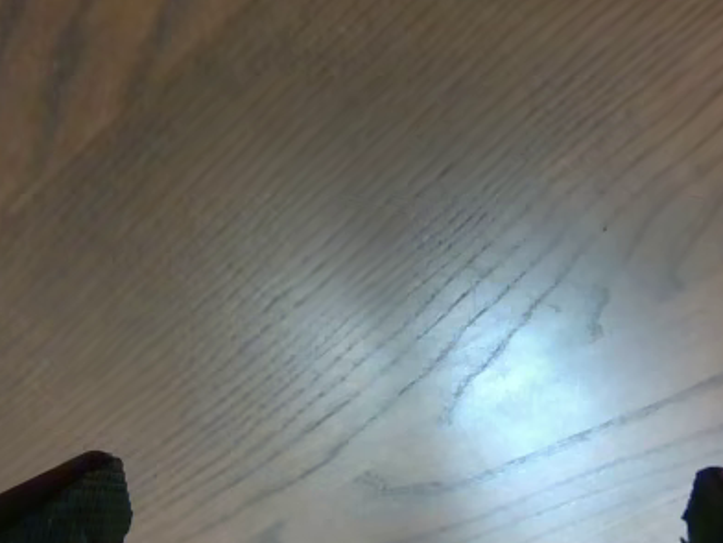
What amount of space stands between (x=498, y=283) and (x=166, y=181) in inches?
5.10

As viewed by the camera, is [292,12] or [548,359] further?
[548,359]

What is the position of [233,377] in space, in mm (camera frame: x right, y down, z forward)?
(-54, 45, 259)

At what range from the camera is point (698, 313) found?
23.0cm

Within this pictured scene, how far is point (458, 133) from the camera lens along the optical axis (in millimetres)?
208

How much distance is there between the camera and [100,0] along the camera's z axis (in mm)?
198

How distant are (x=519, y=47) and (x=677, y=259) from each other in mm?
101

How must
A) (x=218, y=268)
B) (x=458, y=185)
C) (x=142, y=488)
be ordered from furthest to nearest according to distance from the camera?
(x=142, y=488), (x=218, y=268), (x=458, y=185)

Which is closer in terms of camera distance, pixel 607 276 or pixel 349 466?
pixel 607 276

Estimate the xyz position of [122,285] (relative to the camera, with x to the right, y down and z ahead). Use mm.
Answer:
(-94, 6, 242)

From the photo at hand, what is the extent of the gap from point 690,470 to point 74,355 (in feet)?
0.915

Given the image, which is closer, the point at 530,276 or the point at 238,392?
the point at 530,276

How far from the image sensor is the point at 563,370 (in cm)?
24.6

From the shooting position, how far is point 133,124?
215mm

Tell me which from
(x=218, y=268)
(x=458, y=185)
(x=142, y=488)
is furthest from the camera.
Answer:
(x=142, y=488)

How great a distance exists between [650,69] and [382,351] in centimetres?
14.3

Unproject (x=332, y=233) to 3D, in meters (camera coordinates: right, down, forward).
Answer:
(-0.010, -0.014, 0.227)

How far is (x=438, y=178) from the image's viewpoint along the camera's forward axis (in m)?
0.215

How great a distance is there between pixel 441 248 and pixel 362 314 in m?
0.042

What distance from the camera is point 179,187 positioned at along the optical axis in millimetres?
224

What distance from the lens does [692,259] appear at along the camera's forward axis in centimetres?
22.1

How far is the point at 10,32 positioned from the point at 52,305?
10.3 cm

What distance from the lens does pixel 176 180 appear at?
0.222 m
